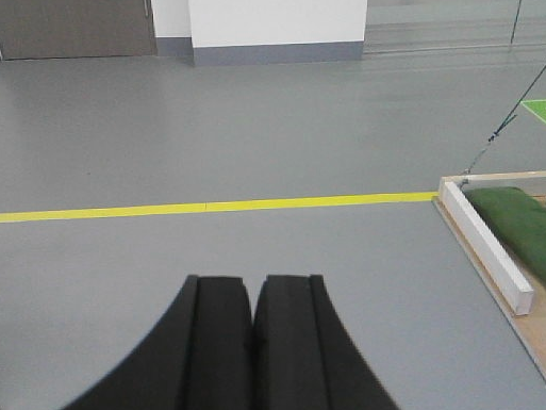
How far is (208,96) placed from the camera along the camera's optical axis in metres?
2.542

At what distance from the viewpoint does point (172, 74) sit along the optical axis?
281.7 centimetres

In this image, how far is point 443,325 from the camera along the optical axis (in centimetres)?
129.8

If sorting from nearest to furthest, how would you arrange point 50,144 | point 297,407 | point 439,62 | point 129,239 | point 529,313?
point 297,407
point 529,313
point 129,239
point 50,144
point 439,62

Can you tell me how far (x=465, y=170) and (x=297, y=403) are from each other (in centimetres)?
191.8

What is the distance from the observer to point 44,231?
1.648 metres

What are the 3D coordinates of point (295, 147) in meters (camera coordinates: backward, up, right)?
(-2.082, 0.229, 0.088)

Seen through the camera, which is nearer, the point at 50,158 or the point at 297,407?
the point at 297,407

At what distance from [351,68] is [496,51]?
2.805 ft

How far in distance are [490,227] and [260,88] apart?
55.72 inches

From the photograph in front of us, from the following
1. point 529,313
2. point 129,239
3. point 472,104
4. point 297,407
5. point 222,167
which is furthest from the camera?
point 472,104

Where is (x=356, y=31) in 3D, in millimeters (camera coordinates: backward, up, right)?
(-2842, 946, 451)

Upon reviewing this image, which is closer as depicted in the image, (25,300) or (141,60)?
(25,300)

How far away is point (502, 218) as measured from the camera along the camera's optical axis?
1.513 metres

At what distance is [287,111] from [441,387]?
4.892 feet

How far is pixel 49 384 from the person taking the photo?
1.173m

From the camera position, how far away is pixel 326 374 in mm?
99

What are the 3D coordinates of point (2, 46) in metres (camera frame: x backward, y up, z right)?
(-3.007, 0.929, -1.582)

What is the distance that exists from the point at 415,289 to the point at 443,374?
266mm

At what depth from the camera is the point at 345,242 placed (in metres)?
1.570

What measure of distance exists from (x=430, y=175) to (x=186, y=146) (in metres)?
0.945

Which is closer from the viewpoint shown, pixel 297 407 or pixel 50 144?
pixel 297 407

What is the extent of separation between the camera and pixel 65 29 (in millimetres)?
2972
